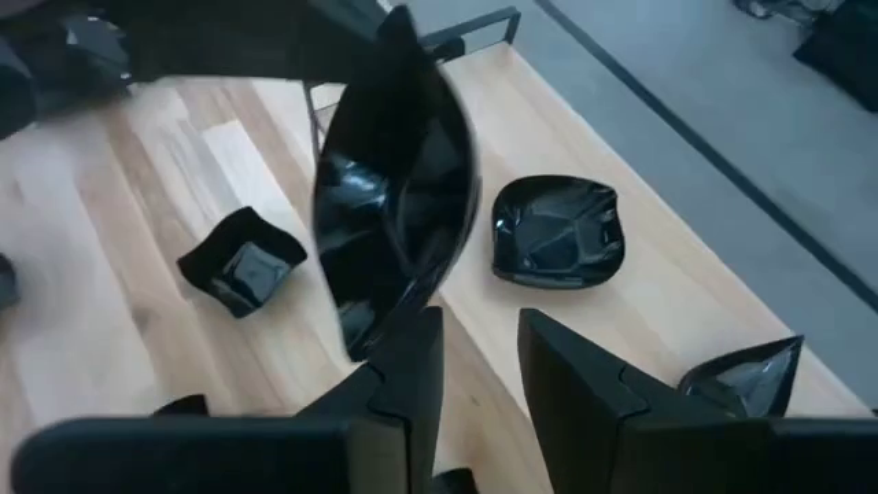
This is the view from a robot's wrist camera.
Query: Tell me the width of the glossy black leaf-shaped mini plate near (559, 239) in the real world. [millimeters] Return JSON.
Result: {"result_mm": 89}
